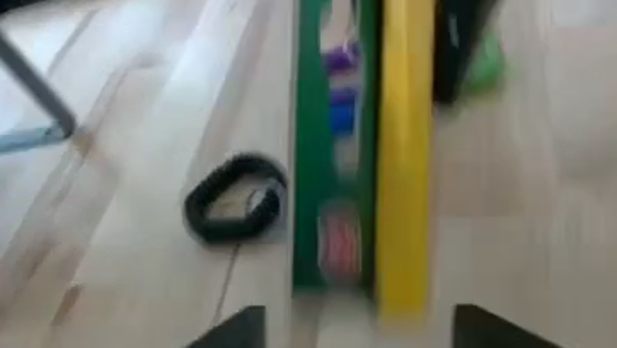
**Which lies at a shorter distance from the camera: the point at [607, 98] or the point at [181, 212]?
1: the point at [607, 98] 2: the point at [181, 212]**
1

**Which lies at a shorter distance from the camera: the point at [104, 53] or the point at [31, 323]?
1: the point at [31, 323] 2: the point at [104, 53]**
1

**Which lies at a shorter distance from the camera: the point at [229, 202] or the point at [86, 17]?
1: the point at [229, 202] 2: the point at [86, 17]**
1

